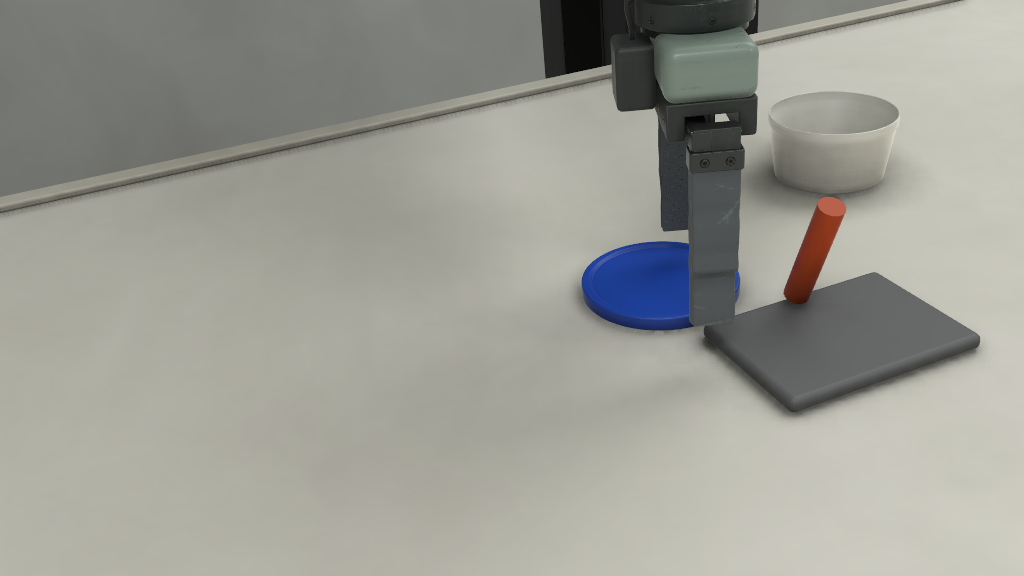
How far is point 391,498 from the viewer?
47.7cm

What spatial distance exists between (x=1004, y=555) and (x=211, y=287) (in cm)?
53.1

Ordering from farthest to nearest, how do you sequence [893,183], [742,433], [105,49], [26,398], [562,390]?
1. [105,49]
2. [893,183]
3. [26,398]
4. [562,390]
5. [742,433]

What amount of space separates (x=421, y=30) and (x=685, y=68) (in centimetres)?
212.0

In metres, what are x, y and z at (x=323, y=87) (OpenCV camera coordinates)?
(-0.491, -0.522, 2.454)

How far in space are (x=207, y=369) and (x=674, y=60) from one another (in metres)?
0.344

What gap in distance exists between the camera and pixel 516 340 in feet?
1.945

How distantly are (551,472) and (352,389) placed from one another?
145 mm

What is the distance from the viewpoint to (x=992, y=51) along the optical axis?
0.988 metres

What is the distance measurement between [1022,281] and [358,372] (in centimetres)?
42.2

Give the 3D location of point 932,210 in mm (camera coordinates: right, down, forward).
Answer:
(309, -57, 692)

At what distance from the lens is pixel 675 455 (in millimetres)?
485

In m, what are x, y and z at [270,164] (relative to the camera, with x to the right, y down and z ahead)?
(-0.230, -0.118, 0.897)

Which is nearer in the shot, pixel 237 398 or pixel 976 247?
pixel 237 398

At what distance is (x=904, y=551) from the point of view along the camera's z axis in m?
0.416

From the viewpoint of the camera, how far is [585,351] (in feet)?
1.887

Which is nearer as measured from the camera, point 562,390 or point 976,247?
point 562,390

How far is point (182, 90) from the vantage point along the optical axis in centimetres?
232.6

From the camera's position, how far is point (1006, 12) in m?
1.104

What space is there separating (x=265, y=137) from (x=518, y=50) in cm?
72.9

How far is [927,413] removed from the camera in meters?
0.496

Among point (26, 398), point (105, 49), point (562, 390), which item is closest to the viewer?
point (562, 390)

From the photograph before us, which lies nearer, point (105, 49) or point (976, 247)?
point (976, 247)
